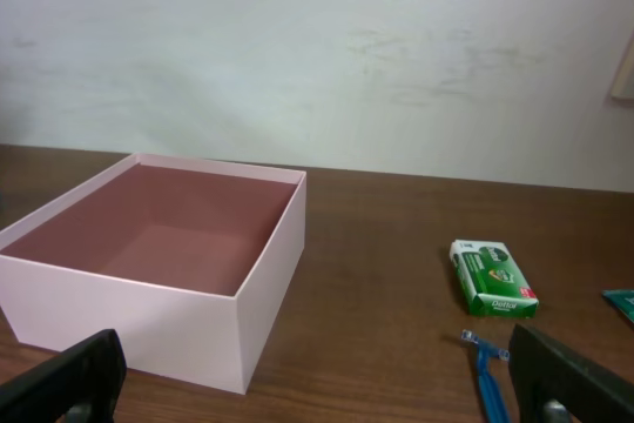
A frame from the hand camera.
The green packet at (499, 293) closer than 500 mm to the fingertips?
yes
